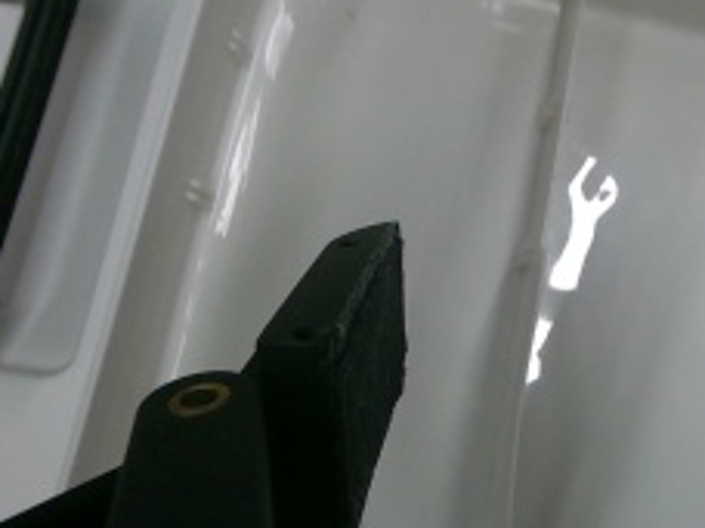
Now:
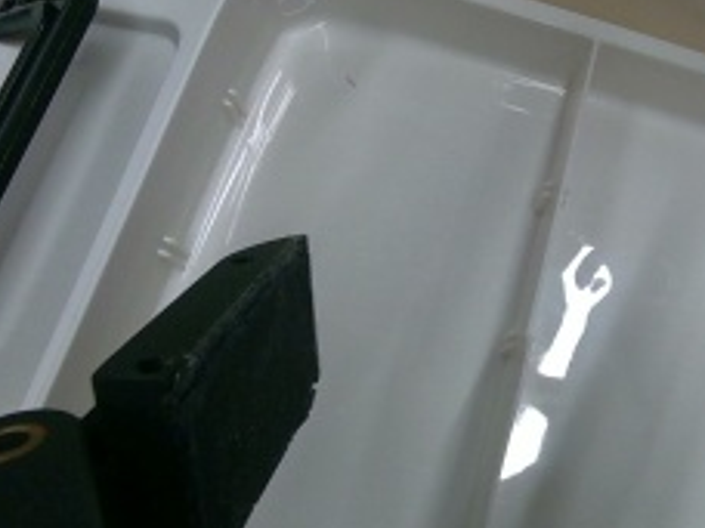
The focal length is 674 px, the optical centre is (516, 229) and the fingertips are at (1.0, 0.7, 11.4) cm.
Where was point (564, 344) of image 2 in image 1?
[574, 254]
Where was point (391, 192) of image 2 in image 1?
[400, 122]
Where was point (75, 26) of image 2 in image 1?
out of view
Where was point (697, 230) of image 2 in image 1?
[697, 135]
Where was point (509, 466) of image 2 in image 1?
[532, 375]
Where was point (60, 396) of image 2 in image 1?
[120, 336]
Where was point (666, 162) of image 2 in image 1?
[664, 71]
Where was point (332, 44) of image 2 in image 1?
out of view
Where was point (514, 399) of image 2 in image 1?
[534, 311]
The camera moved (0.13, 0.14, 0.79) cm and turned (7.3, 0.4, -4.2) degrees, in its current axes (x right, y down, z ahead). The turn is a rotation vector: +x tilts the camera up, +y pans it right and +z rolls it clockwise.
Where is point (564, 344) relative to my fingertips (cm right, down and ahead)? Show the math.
In image 1: (574, 254)
Lens distortion: small
With the camera's turn undone = (574, 254) rotated by (-7.3, -0.4, 4.2) degrees = (565, 345)
Parallax in x = 565 - 564 = 1 px, too small to triangulate
Depth by eye ≈ 17.3 cm
Right of the camera = (x - centre x) · depth / focal length = (564 - 516) · 17.3 / 674 = 1.2 cm
Down from the camera = (y - centre y) · depth / focal length = (344 - 229) · 17.3 / 674 = 3.0 cm
From the fingertips = (right, down, depth) - fingertips = (1.2, 3.0, 17.3) - (1.0, 0.7, 11.4) = (0.2, 2.3, 5.9) cm
Would the fingertips close on that exact spot? no
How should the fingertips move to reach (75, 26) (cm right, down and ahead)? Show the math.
In image 1: out of view, so can't triangulate
Depth by eye ≈ 16.2 cm
Right of the camera = (x - centre x) · depth / focal length = (75 - 516) · 16.2 / 674 = -10.6 cm
Down from the camera = (y - centre y) · depth / focal length = (26 - 229) · 16.2 / 674 = -4.9 cm
From the fingertips = (right, down, depth) - fingertips = (-10.6, -4.9, 16.2) - (1.0, 0.7, 11.4) = (-11.6, -5.6, 4.8) cm
Would the fingertips close on that exact spot? no
